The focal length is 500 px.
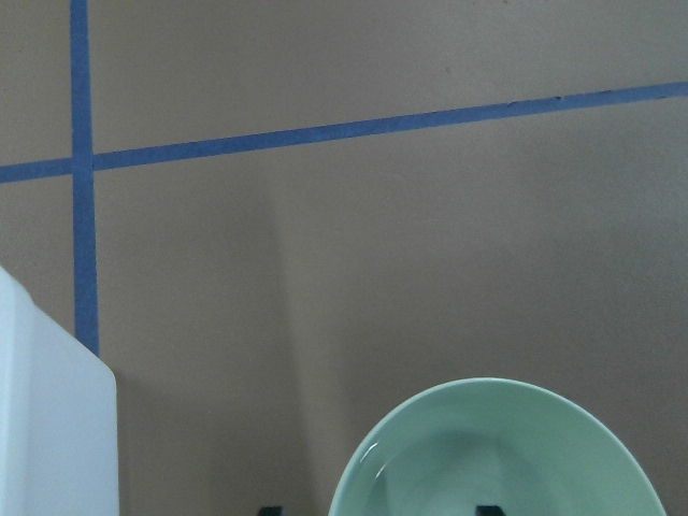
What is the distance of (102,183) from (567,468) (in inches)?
9.64

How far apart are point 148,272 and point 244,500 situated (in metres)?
0.109

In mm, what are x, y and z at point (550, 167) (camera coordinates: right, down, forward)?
(112, -51, 271)

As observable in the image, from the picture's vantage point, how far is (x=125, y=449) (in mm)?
204

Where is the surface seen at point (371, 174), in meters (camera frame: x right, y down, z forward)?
(0.014, -0.045, 0.260)

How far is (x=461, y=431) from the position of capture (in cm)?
21.2

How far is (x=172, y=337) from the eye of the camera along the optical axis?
222 mm

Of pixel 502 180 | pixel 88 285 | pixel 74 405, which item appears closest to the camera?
pixel 74 405

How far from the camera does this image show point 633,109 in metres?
0.291

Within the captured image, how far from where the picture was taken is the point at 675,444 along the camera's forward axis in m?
0.223

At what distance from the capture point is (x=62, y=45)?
0.274 m

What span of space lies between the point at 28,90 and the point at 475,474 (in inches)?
11.39

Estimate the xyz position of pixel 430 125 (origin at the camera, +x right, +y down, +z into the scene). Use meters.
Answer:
(0.047, -0.075, 0.275)

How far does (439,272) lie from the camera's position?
24.4cm

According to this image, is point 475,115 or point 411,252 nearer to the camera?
point 411,252

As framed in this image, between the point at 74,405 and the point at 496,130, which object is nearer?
the point at 74,405

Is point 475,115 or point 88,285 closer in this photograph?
point 88,285

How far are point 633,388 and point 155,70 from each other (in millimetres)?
291

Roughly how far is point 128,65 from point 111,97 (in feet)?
0.075

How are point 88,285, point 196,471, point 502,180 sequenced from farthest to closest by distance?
point 502,180
point 88,285
point 196,471

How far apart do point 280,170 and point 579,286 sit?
0.528 feet

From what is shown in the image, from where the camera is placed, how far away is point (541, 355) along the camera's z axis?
233 mm

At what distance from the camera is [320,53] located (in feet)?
0.940
